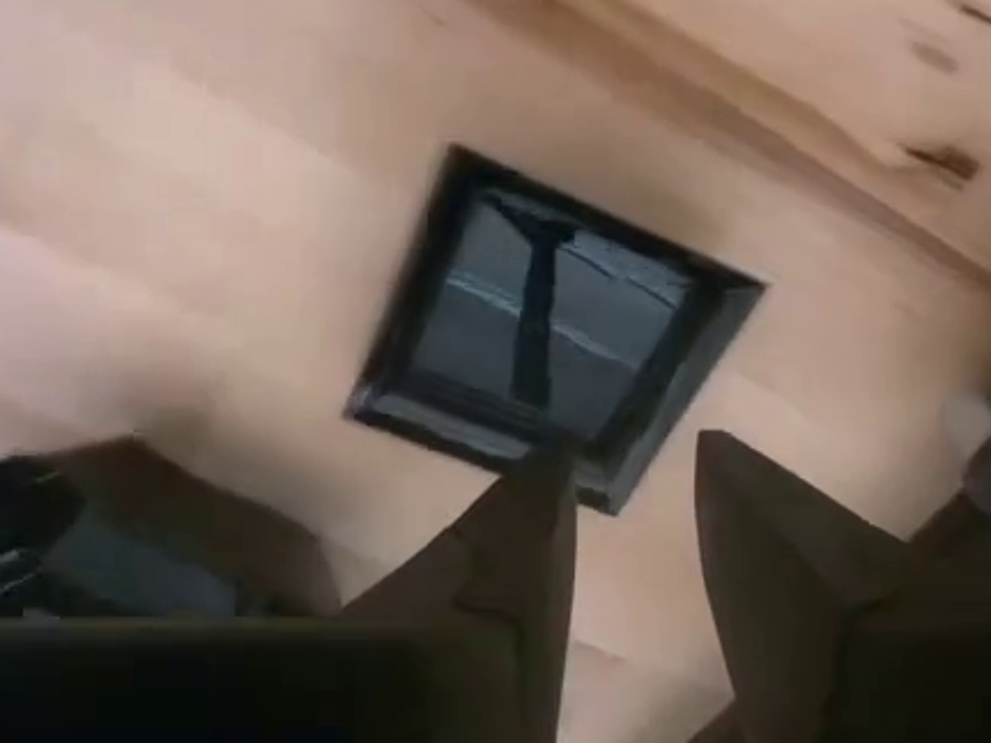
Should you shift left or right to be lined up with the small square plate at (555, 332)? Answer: left
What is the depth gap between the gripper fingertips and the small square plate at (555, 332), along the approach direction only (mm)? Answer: 52
